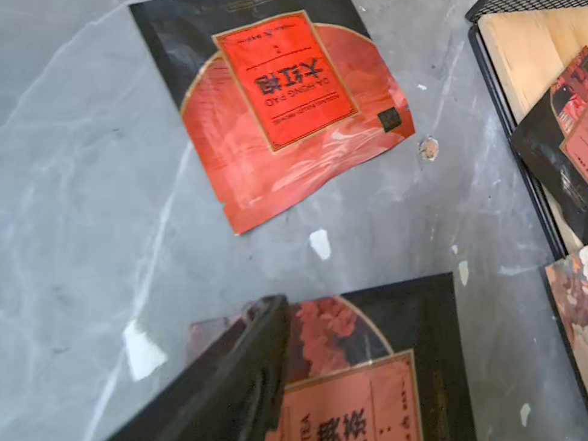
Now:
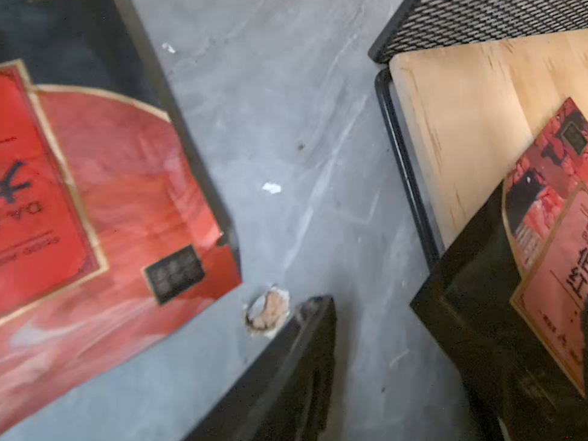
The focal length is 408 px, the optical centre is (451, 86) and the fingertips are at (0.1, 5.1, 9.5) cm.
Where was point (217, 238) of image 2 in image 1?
[404, 105]
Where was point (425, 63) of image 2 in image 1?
[500, 21]
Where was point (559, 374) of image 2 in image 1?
out of view
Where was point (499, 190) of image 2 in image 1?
[548, 92]
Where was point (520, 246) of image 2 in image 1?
[562, 122]
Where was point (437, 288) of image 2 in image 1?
[520, 136]
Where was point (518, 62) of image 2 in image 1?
[553, 24]
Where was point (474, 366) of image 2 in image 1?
[541, 177]
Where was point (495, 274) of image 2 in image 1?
[550, 132]
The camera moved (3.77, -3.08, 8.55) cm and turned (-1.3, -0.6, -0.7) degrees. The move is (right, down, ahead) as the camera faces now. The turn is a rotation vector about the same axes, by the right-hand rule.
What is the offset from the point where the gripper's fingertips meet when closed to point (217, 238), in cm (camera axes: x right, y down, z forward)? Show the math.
In image 1: (404, 105)
Lens distortion: small
With the camera's turn undone = (404, 105) rotated by (1.3, 0.6, 0.7) degrees = (408, 95)
Shift in x = 408 - 217 = 191 px
Pixels from centre = 408 - 451 = -43 px
Depth = (focal length * move right - pixels from centre * move ahead) / shift = (408 * 3.77 - (-43) * 8.55) / 191 = (1538.16 - (-367.65)) / 191 = 1905.81 / 191 = 10.0 cm
Right of the camera: about -5.8 cm
Down from the camera: about 3.5 cm
Offset = (right, down, depth) - fingertips = (-5.8, 3.5, 10.0) - (0.1, 5.1, 9.5) = (-5.9, -1.6, 0.5) cm
If I closed now, would that point be between the fingertips? no
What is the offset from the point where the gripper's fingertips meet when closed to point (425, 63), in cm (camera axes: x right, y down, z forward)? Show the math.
In image 1: (500, 21)
Lens distortion: small
With the camera's turn undone = (500, 21) rotated by (1.3, 0.6, 0.7) degrees = (505, 12)
Shift in x = 505 - 425 = 80 px
Pixels from centre = 505 - 451 = 54 px
Depth = (focal length * move right - pixels from centre * move ahead) / shift = (408 * 3.77 - 54 * 8.55) / 80 = (1538.16 - 461.7) / 80 = 1076.46 / 80 = 13.5 cm
Right of the camera = (x - centre x) * depth / focal length = (425 - 451) * 13.5 / 408 = -0.9 cm
Down from the camera = (y - centre y) * depth / focal length = (63 - 86) * 13.5 / 408 = -0.8 cm
Offset = (right, down, depth) - fingertips = (-0.9, -0.8, 13.5) - (0.1, 5.1, 9.5) = (-1.0, -5.9, 4.0) cm
If I closed now, would that point be between the fingertips? no
